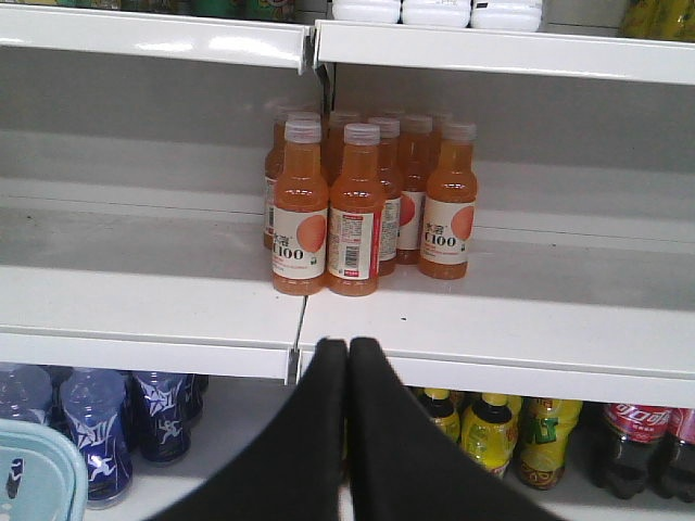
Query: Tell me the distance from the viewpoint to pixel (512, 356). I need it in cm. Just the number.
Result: 54
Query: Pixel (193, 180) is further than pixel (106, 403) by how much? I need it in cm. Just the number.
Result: 18
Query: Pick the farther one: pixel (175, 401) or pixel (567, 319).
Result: pixel (175, 401)
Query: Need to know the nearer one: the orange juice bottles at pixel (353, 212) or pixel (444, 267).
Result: orange juice bottles at pixel (353, 212)
